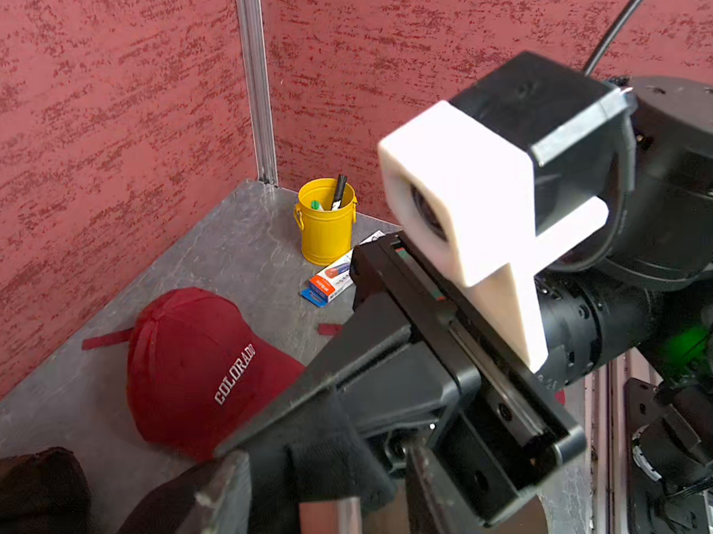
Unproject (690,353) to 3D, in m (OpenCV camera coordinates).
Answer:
(0.157, 0.038, 0.200)

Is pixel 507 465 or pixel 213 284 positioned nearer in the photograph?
pixel 507 465

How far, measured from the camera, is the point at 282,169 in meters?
0.913

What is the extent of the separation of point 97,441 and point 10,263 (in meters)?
0.235

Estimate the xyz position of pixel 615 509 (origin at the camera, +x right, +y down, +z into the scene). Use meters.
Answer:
(0.285, 0.251, 0.469)

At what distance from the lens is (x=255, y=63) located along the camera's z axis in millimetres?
743

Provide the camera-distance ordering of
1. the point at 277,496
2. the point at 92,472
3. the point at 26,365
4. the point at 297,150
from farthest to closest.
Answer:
1. the point at 297,150
2. the point at 26,365
3. the point at 92,472
4. the point at 277,496

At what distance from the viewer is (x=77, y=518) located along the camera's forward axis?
389mm

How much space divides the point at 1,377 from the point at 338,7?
0.723 meters

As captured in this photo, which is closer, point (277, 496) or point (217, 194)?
point (277, 496)

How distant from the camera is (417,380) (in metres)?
0.132

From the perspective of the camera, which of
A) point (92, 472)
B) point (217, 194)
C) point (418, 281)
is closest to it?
point (418, 281)

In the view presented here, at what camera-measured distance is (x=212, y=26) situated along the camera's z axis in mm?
637

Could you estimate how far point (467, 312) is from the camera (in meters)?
0.150

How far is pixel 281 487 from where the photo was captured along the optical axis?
120 millimetres

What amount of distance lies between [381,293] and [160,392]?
0.376 meters

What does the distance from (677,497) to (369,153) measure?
2.103 feet

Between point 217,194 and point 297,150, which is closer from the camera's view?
point 217,194

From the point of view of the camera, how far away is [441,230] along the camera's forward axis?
0.095 meters

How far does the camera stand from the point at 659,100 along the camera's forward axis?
14.2cm

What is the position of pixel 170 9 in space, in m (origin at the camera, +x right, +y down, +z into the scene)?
(-0.282, -0.364, 0.548)

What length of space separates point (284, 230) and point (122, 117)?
32.9cm

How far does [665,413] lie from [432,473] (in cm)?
47.6
